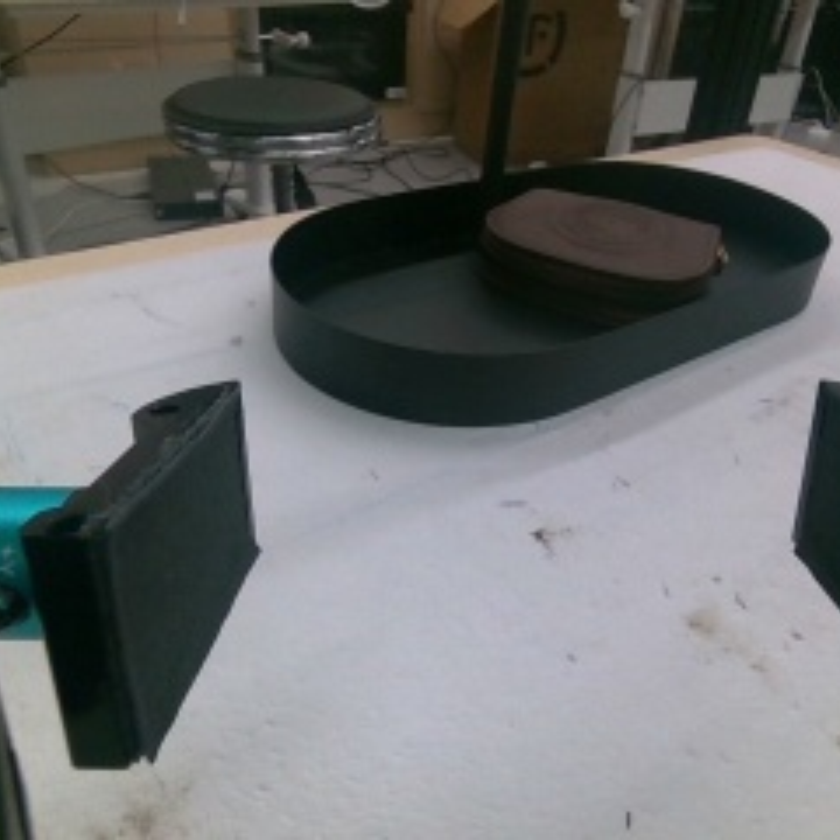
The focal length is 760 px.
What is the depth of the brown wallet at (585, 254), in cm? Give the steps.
Real size ≈ 10.3 cm
Edges: (487, 228), (706, 287)
Apparent size = √((706 - 487)² + (287 - 228)²) = 227 px
Depth = focal length × real size / apparent size = 760 × 10.3 / 227 = 34.5 cm
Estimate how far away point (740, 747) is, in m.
0.176
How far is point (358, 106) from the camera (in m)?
1.138
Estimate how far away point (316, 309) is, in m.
0.334
